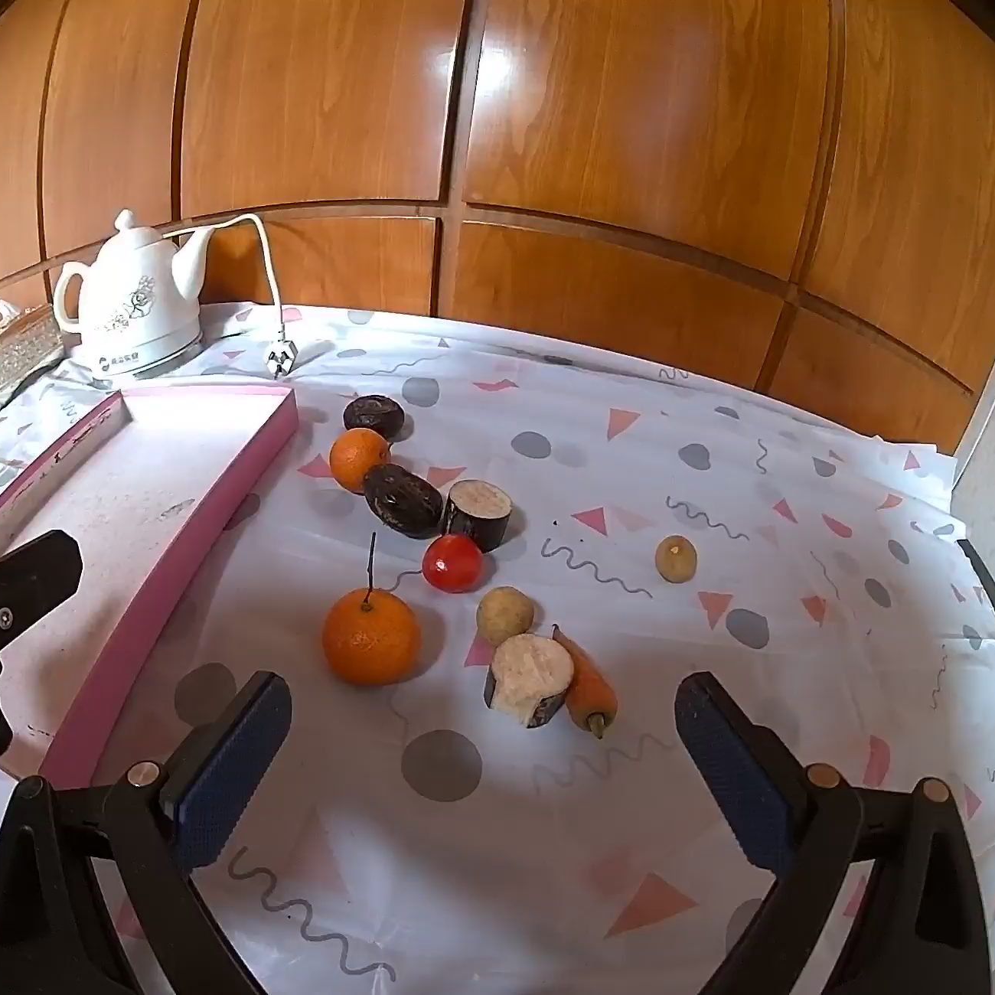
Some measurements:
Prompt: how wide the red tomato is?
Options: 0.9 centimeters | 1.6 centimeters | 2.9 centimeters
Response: 2.9 centimeters

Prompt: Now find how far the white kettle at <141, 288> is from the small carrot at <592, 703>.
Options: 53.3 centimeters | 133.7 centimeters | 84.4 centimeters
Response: 53.3 centimeters

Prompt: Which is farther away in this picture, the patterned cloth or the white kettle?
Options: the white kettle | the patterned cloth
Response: the white kettle

